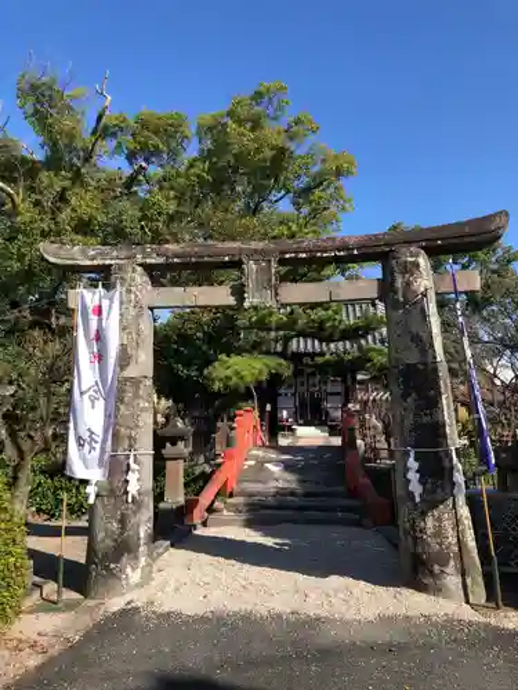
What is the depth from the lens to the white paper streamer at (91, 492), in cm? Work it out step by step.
Edge pixels: (94, 480), (89, 504)
Physical span across the line of sight ≈ 31.0 cm
Apparent span = √((94 - 89)² + (504 - 480)²) = 25 px
Focal length ≈ 520 px
Depth = focal length × physical span / apparent span = 520 × 31.0 / 25 = 644.8 cm
